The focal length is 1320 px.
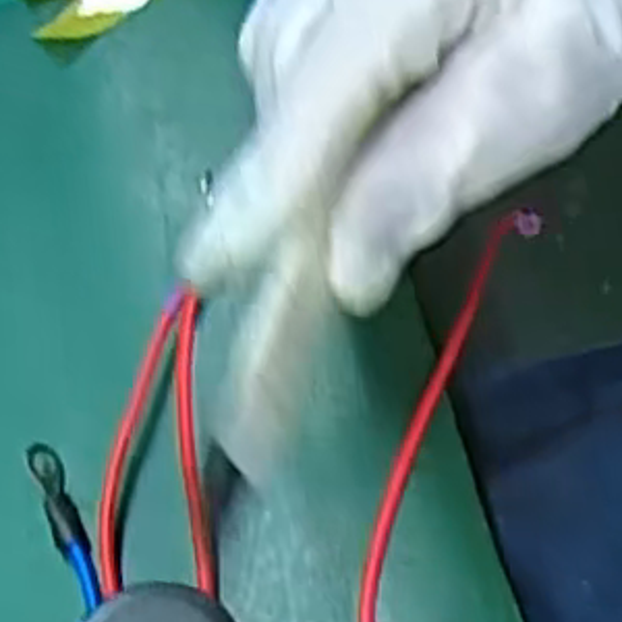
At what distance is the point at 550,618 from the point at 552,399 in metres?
0.12

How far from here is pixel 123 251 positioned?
14.77 inches

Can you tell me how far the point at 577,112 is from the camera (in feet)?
0.98

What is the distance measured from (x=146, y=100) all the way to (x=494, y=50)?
0.14 meters

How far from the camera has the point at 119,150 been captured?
0.39m

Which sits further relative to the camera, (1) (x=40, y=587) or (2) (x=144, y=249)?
(2) (x=144, y=249)

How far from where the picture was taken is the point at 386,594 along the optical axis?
319 mm

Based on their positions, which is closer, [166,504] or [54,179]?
[166,504]

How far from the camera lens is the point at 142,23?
0.40m

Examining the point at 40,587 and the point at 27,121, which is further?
the point at 27,121

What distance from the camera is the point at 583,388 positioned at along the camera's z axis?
19.13 inches

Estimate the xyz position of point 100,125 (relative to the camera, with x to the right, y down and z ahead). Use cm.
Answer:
(-6.1, -5.4, 39.2)

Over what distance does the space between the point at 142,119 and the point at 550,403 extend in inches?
7.26

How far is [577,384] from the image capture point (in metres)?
0.49

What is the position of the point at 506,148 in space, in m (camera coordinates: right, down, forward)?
(0.044, -0.036, 0.294)

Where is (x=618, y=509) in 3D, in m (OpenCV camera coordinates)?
(0.093, 0.060, 0.393)

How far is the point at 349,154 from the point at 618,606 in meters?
0.18

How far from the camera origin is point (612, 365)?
51.6 centimetres

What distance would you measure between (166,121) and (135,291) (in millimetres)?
52

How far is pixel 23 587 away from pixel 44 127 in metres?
0.14

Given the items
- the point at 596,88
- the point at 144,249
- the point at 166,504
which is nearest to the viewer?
the point at 596,88

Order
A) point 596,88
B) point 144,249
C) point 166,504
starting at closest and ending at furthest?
1. point 596,88
2. point 166,504
3. point 144,249

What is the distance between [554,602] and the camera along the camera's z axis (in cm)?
37.9
